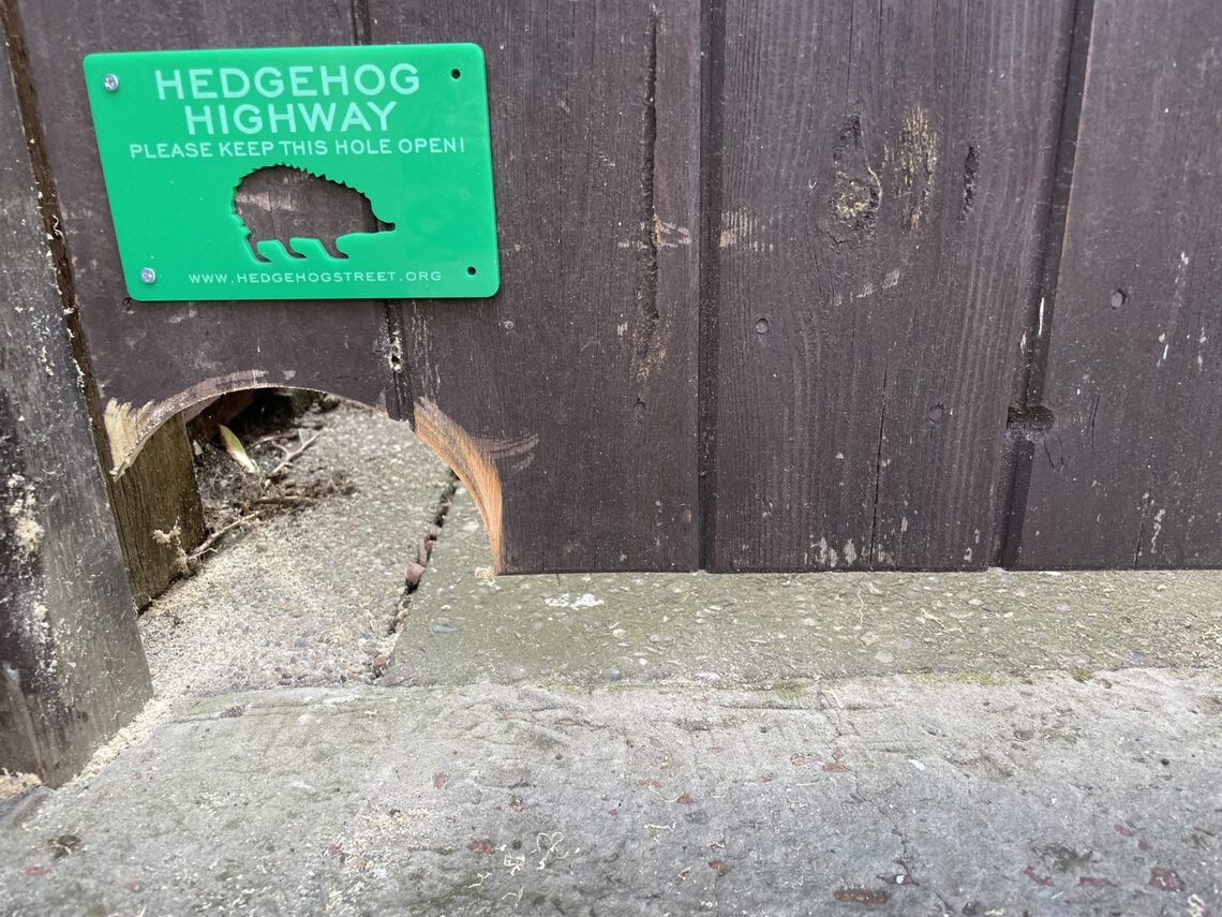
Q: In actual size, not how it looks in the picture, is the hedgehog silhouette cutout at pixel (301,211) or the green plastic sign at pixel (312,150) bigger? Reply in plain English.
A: Comparing the hedgehog silhouette cutout at pixel (301,211) with the green plastic sign at pixel (312,150) by longest dimension, the larger is the green plastic sign.
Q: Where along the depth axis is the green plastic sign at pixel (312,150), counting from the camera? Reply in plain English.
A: The green plastic sign at pixel (312,150) has a depth from the camera of 0.458 m.
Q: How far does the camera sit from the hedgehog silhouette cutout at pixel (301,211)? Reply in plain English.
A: The range from the camera to the hedgehog silhouette cutout at pixel (301,211) is 0.467 m.
